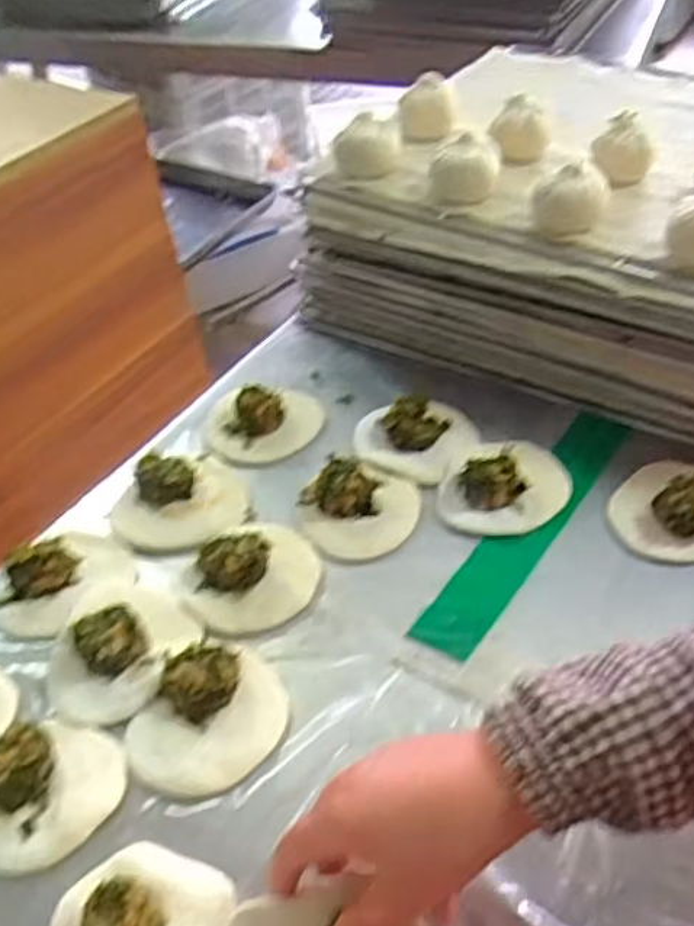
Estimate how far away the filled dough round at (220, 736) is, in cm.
49.2
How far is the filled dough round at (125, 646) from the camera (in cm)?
53.1
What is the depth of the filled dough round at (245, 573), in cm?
57.1
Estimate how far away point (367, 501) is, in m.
0.59
